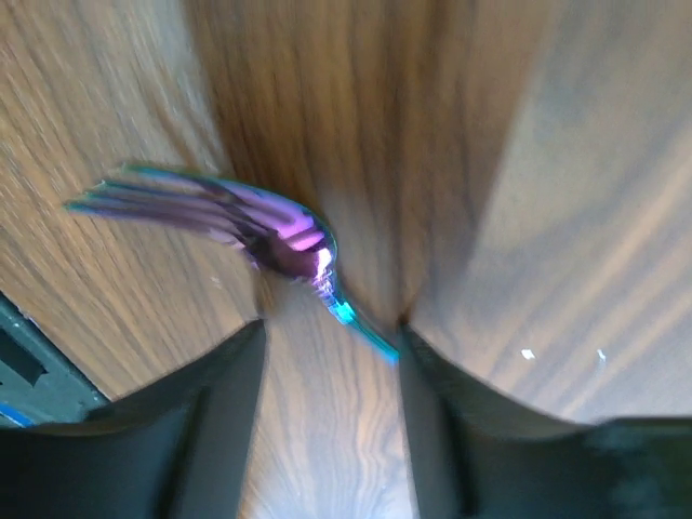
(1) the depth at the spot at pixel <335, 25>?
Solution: 7.8 cm
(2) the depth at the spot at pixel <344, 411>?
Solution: 20.8 cm
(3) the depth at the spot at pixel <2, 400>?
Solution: 22.4 cm
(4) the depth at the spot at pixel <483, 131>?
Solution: 9.1 cm
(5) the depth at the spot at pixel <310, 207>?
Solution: 11.1 cm
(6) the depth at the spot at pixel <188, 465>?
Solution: 7.5 cm
